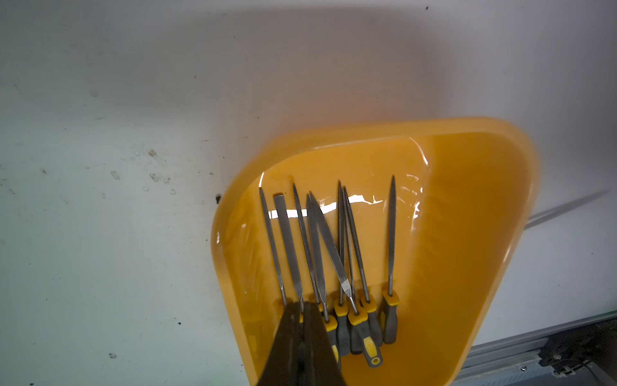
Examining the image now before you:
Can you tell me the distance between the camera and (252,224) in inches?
6.31

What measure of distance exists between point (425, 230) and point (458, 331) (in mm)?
73

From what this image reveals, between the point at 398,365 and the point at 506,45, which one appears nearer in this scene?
the point at 506,45

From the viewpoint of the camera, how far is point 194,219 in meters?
0.159

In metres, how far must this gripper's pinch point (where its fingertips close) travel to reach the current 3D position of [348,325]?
0.138

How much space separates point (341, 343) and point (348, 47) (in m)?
0.234

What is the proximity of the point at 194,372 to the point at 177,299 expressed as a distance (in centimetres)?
10.5

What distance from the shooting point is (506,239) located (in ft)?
0.404

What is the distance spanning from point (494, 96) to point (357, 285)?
0.595 ft

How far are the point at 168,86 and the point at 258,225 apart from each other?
0.101 metres

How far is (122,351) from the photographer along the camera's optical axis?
7.92 inches

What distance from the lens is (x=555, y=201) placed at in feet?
0.703

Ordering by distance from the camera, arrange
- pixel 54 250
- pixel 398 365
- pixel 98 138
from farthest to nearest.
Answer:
pixel 398 365 → pixel 54 250 → pixel 98 138

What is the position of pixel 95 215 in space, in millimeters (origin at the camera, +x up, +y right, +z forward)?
(-16, -142, 147)

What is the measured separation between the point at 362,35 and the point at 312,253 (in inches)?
5.90

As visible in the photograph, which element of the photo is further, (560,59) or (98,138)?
(560,59)

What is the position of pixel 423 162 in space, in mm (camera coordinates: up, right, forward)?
(20, 92, 167)

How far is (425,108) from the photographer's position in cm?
15.4

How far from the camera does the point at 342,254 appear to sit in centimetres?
18.6

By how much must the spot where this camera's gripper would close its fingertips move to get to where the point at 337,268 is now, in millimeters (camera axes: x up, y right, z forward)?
(-12, 28, 88)

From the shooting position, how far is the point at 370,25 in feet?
0.421

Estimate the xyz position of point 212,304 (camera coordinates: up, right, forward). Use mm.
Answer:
(-97, -83, 196)

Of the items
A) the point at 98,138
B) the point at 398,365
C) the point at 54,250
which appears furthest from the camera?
the point at 398,365

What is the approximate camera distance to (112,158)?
13.4 centimetres

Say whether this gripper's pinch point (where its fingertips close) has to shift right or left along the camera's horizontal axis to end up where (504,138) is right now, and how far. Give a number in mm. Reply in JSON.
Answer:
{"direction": "right", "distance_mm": 92}

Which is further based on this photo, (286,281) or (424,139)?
(286,281)

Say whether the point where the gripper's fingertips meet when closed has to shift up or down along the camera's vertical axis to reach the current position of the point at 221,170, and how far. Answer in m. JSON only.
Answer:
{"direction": "up", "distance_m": 0.063}
